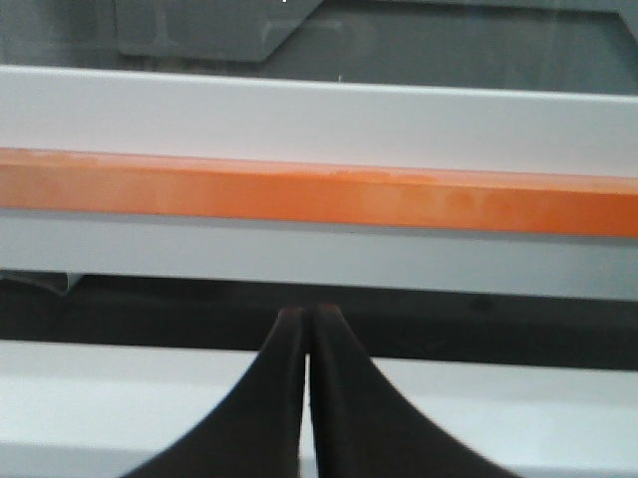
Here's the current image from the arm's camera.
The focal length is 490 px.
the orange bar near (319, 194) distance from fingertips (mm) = 105
